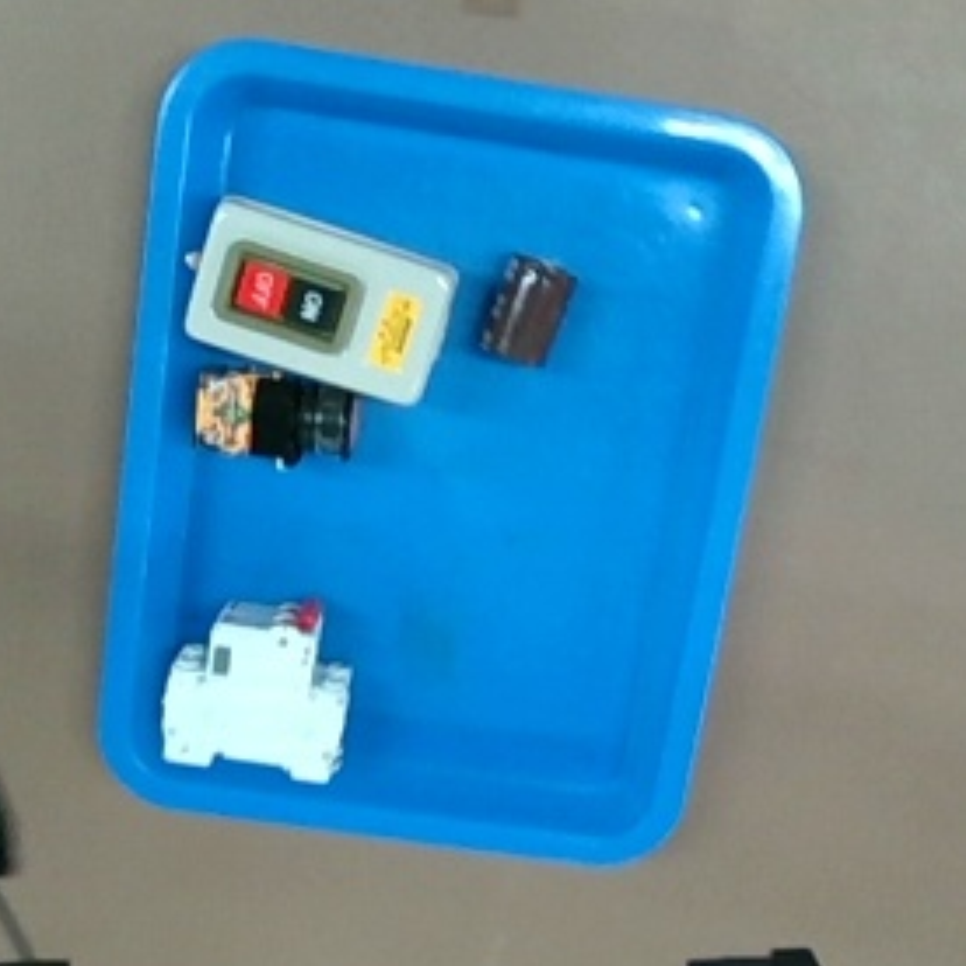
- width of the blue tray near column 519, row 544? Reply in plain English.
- The width across the blue tray near column 519, row 544 works out to 10.3 inches.
